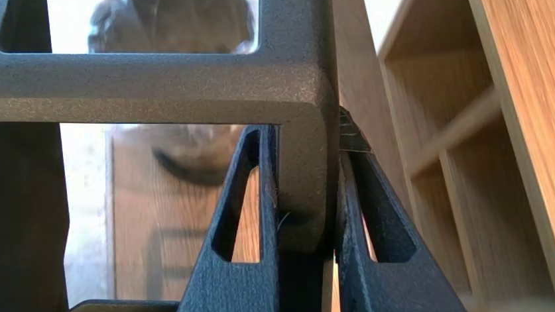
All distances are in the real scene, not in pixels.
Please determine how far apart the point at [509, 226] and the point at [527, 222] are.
2.0 cm.

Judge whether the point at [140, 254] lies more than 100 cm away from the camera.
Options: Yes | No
No

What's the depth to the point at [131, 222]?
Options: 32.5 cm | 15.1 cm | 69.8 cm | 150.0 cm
69.8 cm

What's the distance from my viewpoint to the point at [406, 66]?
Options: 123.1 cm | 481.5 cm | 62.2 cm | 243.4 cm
62.2 cm

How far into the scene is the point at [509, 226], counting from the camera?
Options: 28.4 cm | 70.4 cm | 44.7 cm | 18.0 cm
44.7 cm

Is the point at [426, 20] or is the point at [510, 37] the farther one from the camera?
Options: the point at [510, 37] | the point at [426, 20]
the point at [426, 20]

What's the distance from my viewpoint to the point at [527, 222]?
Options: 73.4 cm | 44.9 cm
44.9 cm

